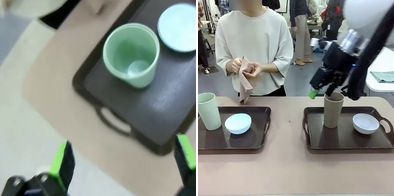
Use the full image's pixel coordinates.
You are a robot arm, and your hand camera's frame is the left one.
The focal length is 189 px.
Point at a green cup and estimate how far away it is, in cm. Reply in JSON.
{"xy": [131, 55], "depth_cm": 40.5}
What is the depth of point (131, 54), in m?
0.401
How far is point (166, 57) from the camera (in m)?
0.433
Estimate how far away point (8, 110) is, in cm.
155.9
